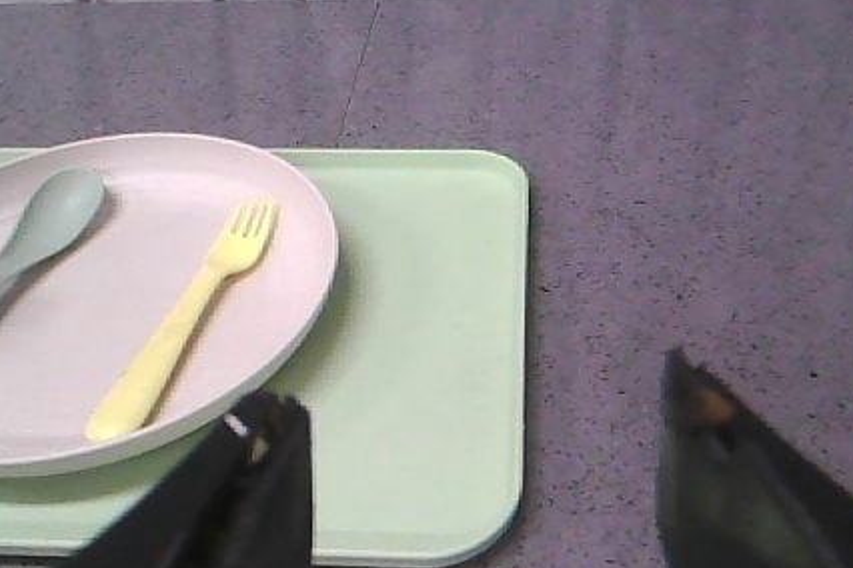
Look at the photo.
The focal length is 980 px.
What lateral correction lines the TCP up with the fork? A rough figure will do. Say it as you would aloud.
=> left five inches
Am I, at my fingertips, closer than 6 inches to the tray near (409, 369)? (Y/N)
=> N
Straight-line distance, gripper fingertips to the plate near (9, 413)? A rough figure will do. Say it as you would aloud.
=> fourteen inches
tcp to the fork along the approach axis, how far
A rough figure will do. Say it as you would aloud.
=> fourteen inches
